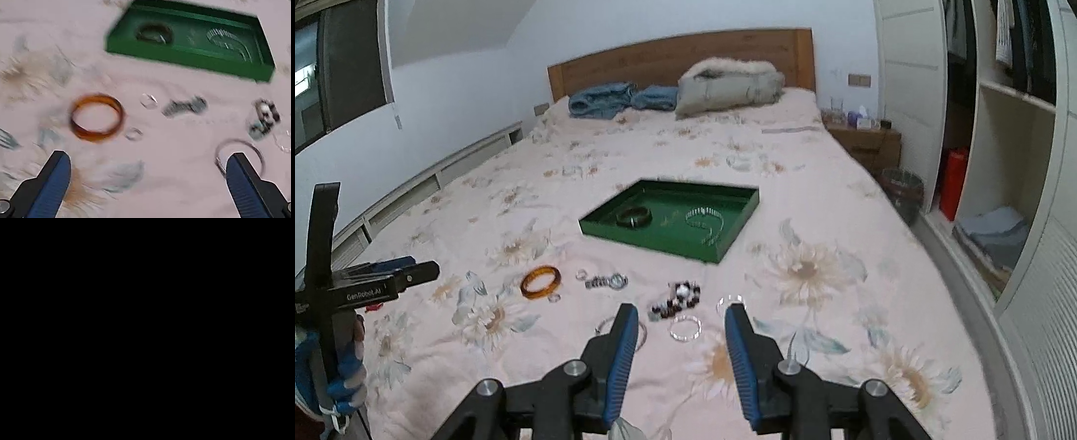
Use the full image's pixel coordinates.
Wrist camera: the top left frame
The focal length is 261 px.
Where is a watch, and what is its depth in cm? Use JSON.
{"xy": [184, 106], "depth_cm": 36.8}
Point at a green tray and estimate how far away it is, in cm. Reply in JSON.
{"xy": [245, 69], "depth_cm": 41.8}
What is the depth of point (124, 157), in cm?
29.6
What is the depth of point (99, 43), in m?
0.468
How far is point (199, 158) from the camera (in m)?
0.304
